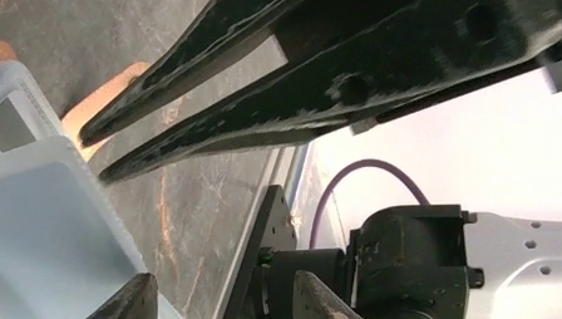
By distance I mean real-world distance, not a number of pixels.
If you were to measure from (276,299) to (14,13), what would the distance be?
25.3 cm

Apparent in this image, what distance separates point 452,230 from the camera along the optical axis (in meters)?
0.35

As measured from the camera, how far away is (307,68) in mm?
141

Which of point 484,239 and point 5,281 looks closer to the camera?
point 5,281

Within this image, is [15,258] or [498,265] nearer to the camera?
[15,258]

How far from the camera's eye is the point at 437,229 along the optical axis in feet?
1.17

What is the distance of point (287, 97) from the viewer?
0.14m

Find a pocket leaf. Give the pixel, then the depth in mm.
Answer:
[15, 229], 130 mm

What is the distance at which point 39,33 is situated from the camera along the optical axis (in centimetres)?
21.2

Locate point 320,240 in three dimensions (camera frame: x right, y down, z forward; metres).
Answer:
(0.043, 0.092, 0.613)

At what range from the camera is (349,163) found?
0.71 m

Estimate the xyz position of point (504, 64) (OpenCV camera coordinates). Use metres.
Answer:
(0.046, -0.019, 0.121)

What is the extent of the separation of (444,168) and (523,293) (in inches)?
14.73

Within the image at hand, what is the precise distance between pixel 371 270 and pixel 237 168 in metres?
0.13

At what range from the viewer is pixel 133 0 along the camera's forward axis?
288 millimetres

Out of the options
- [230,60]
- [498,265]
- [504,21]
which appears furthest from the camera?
[498,265]

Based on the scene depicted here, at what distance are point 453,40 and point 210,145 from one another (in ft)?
0.23

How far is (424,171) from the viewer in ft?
2.29
